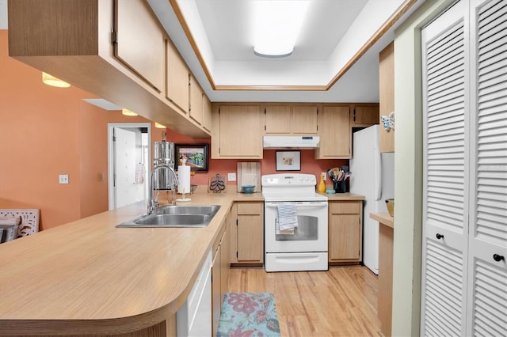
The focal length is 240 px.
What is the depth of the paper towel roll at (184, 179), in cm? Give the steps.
Edge pixels: (184, 165), (184, 193)
Actual size ≈ 31.1 cm
Apparent size = 193 - 165 = 28 px
Distance = focal length · actual size / apparent size = 240 · 31.1 / 28 = 266.6 cm
